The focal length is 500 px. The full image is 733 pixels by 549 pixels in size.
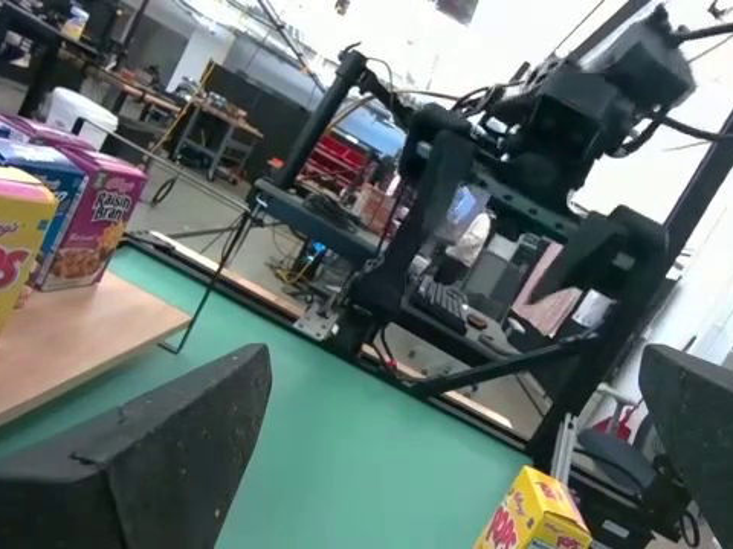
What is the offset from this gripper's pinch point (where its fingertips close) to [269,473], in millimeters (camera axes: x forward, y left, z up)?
(337, 105, -156)

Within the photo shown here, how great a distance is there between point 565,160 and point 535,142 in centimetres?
2.5

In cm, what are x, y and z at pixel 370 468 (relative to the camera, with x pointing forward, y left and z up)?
(53.0, -0.5, -20.9)

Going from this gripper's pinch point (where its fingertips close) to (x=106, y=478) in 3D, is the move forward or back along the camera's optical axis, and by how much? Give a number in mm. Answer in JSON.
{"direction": "back", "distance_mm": 47}

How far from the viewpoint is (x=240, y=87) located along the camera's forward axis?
4728mm

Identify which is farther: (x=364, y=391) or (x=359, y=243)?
(x=359, y=243)

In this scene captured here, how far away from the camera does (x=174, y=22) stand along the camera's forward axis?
15.021 feet

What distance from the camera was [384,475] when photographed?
531 mm

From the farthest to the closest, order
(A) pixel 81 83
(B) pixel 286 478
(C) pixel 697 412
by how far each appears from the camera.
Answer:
(A) pixel 81 83 > (B) pixel 286 478 > (C) pixel 697 412

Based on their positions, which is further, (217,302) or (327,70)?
(327,70)

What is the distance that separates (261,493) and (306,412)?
0.165m

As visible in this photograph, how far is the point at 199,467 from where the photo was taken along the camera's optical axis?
8.1 centimetres

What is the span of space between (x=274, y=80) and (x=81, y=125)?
1686 millimetres

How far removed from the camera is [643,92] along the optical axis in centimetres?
33.6

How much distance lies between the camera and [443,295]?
1.476m

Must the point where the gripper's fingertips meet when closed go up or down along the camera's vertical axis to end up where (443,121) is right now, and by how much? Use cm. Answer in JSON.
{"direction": "up", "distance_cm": 13.1}

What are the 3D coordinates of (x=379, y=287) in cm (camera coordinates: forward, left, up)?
(74.3, -2.1, -2.0)

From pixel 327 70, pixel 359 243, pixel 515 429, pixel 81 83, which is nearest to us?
pixel 515 429

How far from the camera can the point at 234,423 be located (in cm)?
9.1

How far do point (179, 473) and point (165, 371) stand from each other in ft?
1.573

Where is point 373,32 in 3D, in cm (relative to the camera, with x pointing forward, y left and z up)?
(457.2, -7.1, 222.9)

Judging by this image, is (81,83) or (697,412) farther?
(81,83)

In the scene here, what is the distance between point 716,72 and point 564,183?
14.225 feet

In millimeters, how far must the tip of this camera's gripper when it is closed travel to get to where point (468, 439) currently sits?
678

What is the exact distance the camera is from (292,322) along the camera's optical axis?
0.800 m

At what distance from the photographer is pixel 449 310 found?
4.069 feet

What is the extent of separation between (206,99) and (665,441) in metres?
5.082
